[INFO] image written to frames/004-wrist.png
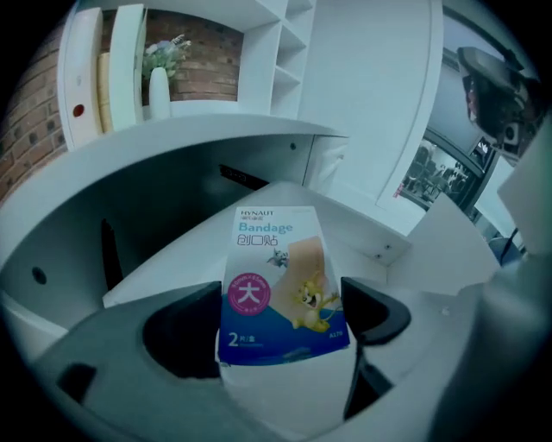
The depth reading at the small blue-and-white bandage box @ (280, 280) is 3.7 inches.
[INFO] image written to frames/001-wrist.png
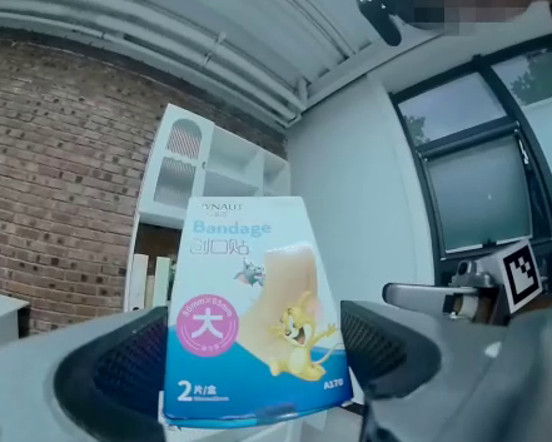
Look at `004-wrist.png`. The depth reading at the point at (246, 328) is 2.8 inches.
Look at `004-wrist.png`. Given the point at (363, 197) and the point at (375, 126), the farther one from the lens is the point at (363, 197).
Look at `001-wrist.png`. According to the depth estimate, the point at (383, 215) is 48.5 inches from the camera.
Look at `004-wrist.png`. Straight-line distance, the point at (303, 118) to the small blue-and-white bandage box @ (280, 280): 45.7 inches.
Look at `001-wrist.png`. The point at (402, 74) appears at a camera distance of 51.6 inches.
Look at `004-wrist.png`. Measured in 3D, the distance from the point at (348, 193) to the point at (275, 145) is 35.9 inches.
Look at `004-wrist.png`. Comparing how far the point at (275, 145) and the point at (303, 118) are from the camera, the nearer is the point at (275, 145).
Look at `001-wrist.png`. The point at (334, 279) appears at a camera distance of 53.9 inches.
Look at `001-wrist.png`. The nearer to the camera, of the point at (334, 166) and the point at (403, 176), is the point at (403, 176).
